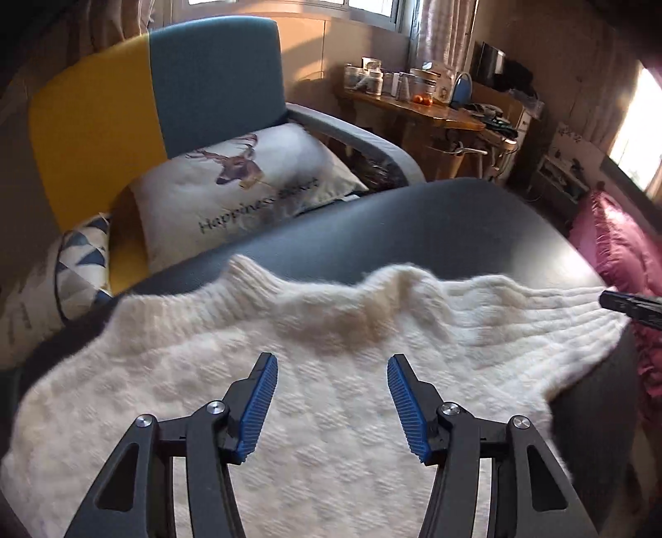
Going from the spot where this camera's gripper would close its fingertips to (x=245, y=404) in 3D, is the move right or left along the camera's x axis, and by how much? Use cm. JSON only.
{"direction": "left", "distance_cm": 2.9}

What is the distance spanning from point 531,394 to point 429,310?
0.379ft

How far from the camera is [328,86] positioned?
2.840ft

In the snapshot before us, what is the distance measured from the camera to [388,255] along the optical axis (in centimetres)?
25.0

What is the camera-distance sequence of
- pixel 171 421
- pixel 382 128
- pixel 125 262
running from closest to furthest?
1. pixel 171 421
2. pixel 125 262
3. pixel 382 128

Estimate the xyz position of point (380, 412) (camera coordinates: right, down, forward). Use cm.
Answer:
(3.3, 7.9, 15.0)

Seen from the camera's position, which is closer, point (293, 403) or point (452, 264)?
point (293, 403)

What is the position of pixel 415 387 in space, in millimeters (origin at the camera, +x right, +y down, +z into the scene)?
(32, 37, 88)

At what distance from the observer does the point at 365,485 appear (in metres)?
0.118

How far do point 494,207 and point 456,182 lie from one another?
8.2 cm

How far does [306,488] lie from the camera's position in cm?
11.5

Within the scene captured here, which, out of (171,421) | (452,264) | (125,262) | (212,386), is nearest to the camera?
(171,421)

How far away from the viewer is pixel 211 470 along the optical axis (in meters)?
0.048

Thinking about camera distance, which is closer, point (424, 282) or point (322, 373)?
point (322, 373)

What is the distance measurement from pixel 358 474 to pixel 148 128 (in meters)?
0.766

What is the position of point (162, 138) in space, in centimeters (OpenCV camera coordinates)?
(-43.2, -39.2, 46.3)

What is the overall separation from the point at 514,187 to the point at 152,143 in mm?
2553

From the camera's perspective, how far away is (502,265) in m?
0.260

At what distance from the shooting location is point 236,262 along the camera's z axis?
18.9 centimetres

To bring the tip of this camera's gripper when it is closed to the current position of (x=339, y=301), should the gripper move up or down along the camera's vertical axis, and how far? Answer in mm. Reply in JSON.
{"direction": "up", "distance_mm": 27}

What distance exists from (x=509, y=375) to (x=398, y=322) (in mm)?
108

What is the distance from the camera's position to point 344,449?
0.133 meters

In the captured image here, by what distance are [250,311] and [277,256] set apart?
77 millimetres

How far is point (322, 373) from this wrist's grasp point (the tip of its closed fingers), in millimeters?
38

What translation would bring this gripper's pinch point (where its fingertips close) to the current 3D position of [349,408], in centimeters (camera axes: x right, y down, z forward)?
(1.2, 4.0, 2.0)

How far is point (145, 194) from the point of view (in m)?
0.431

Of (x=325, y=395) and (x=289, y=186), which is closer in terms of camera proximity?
(x=325, y=395)
